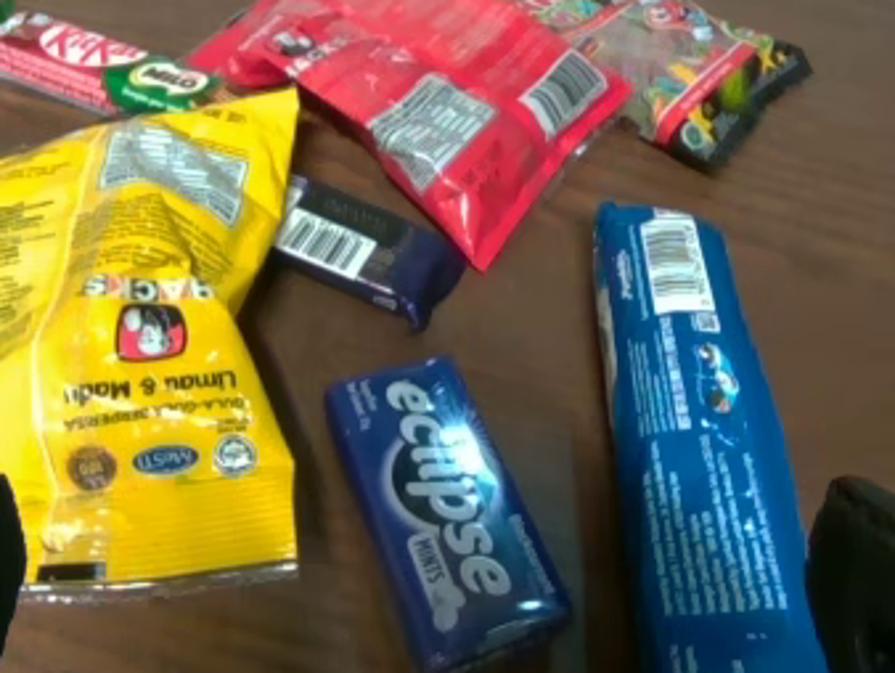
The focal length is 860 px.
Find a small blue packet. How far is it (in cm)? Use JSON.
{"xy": [710, 520], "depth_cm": 20.7}
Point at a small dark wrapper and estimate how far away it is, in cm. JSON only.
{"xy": [345, 242], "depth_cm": 28.0}
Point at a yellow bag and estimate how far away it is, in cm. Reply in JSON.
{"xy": [75, 385], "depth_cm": 20.3}
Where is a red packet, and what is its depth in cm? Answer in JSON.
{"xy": [475, 99], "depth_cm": 31.2}
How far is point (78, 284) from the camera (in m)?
0.219
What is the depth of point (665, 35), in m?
0.386
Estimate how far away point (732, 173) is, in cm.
35.7
